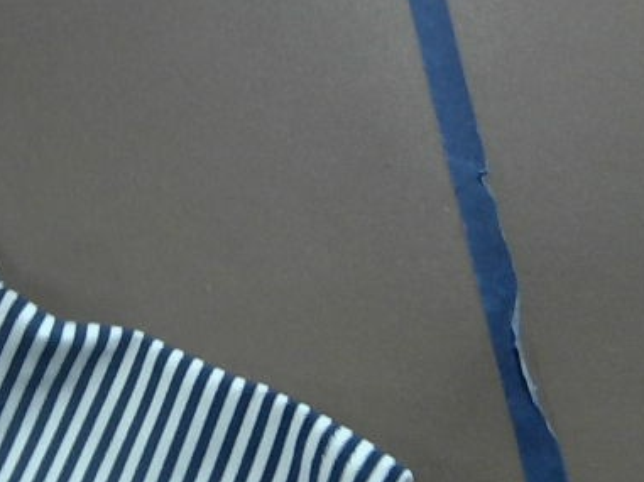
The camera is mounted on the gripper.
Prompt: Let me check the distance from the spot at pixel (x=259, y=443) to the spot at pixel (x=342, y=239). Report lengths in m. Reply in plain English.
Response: Straight-line distance, the spot at pixel (x=259, y=443) to the spot at pixel (x=342, y=239): 0.058 meters.

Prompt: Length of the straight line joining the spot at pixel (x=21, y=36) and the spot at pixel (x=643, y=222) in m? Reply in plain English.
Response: In the real scene, the spot at pixel (x=21, y=36) and the spot at pixel (x=643, y=222) are separated by 0.183 meters, point to point.

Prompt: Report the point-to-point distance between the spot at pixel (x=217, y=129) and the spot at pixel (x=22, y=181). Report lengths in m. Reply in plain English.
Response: Taking depth into account, the spot at pixel (x=217, y=129) and the spot at pixel (x=22, y=181) are 0.059 meters apart.

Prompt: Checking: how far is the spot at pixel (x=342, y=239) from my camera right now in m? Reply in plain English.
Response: The distance from the camera to the spot at pixel (x=342, y=239) comes out to 0.213 meters.

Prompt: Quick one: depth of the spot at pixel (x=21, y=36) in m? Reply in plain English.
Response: The estimated depth of the spot at pixel (x=21, y=36) from the camera is 0.227 meters.

